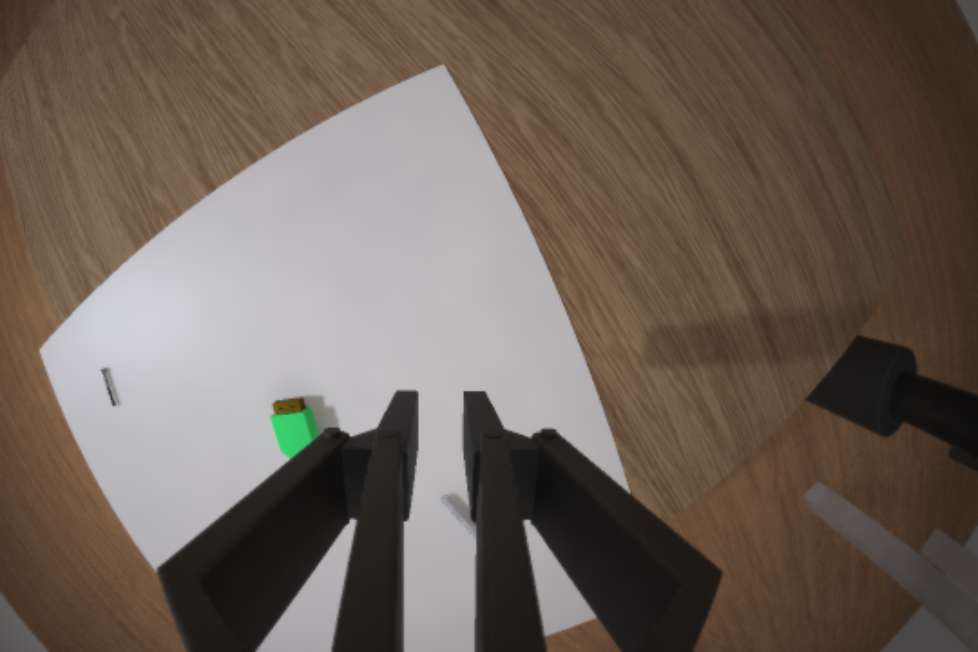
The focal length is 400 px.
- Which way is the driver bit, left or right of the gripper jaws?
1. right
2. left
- 1
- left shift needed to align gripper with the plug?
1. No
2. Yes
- 2
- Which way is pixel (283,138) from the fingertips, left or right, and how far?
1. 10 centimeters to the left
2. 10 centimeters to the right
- 1
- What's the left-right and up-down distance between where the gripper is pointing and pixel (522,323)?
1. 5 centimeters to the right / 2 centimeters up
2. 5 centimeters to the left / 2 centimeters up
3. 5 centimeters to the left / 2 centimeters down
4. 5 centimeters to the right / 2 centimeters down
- 1
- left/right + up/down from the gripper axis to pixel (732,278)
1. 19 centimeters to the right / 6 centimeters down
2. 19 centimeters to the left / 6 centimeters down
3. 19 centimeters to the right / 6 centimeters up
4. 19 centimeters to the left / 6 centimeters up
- 3
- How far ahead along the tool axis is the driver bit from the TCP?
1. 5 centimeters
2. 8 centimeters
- 2
